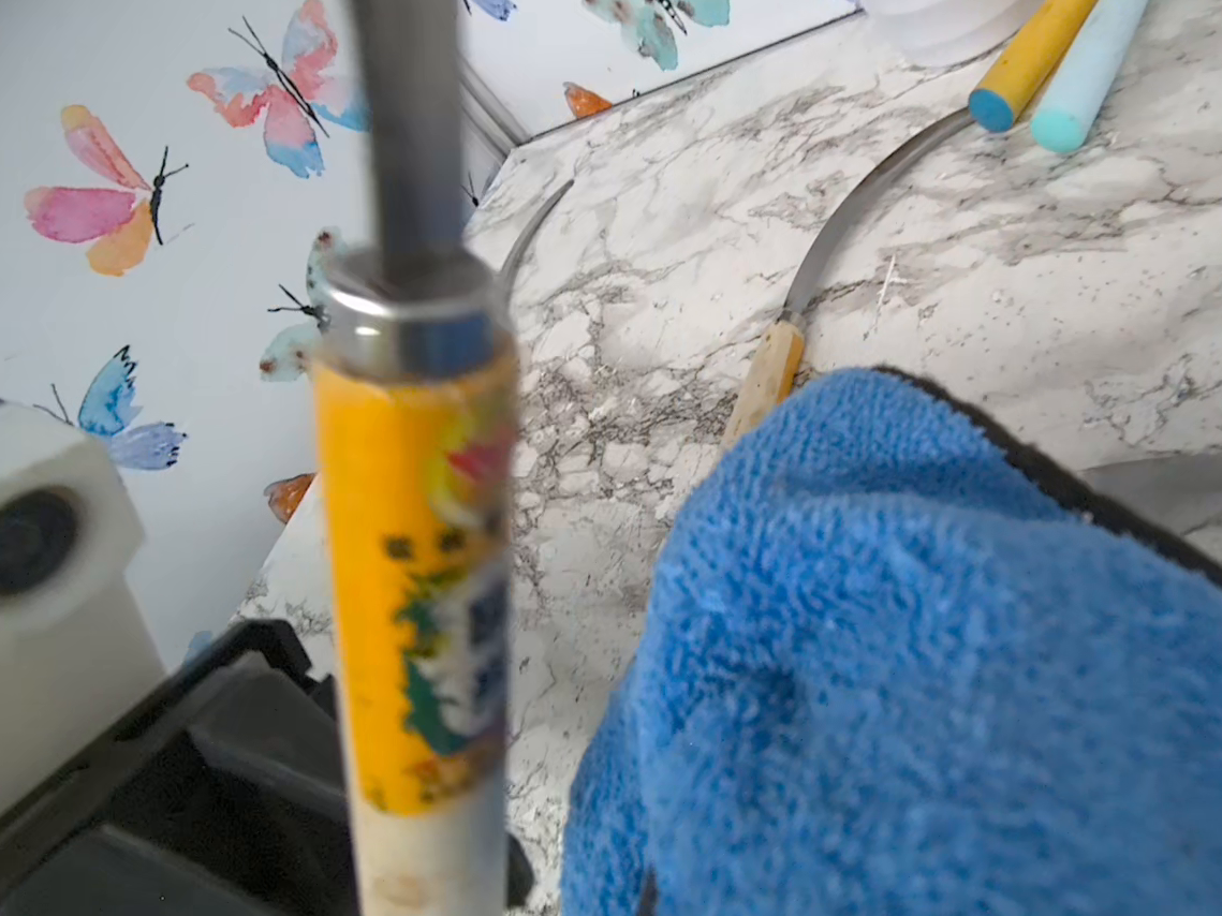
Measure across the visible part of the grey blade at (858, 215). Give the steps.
True size: about 12.6 cm
Edges: (785, 299), (946, 115)
Size in pixels = sqrt((946 - 785)^2 + (299 - 115)^2) = 244 px
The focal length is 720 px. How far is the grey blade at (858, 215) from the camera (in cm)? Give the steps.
Distance from the camera = focal length * true size / size in pixels = 720 * 12.6 / 244 = 37.2 cm
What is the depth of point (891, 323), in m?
0.342
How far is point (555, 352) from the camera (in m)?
0.504
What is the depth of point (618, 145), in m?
0.616
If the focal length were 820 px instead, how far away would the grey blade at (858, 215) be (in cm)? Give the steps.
Distance from the camera = focal length * true size / size in pixels = 820 * 12.6 / 244 = 42.3 cm
